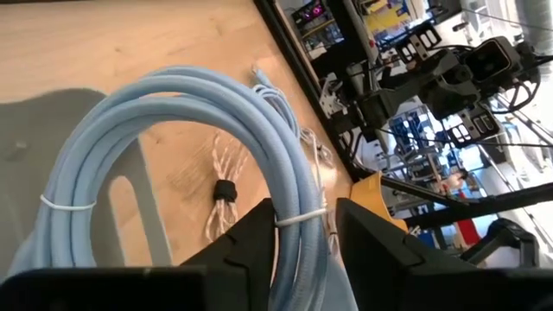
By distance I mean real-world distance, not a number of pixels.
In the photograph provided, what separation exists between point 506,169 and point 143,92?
441.7 centimetres

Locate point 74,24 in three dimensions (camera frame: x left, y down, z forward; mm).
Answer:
(163, -107, 221)

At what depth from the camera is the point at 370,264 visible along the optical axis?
7.6 cm

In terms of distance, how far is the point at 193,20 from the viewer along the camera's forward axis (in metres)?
0.37

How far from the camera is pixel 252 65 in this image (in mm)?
474

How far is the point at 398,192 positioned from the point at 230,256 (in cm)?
80.9

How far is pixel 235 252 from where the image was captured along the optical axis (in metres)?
0.06

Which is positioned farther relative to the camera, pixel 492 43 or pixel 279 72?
pixel 279 72

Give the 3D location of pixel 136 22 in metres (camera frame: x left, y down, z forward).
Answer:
(0.143, -0.136, 0.278)

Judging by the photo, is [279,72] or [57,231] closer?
[57,231]

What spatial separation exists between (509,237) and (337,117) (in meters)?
0.64

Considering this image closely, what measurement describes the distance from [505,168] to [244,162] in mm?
4219

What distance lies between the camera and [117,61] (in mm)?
244

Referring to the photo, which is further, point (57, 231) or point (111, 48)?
point (111, 48)

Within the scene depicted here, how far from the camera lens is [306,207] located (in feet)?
0.31

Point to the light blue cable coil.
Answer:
(173,155)

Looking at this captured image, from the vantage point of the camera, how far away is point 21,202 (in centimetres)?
15.7

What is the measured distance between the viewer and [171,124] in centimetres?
27.4
